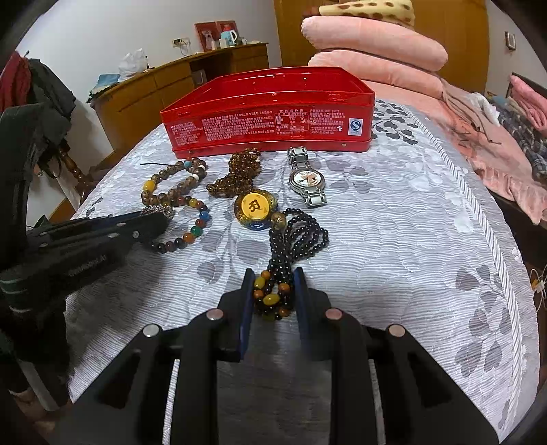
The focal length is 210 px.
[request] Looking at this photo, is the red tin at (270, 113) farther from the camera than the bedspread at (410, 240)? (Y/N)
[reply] Y
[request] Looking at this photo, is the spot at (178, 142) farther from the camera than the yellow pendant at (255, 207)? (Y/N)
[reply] Y
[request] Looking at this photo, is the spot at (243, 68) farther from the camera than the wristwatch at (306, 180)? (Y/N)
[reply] Y
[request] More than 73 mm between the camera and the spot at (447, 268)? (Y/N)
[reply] Y
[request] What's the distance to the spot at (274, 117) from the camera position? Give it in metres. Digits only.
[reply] 0.194
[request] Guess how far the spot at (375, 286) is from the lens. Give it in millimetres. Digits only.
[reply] 114
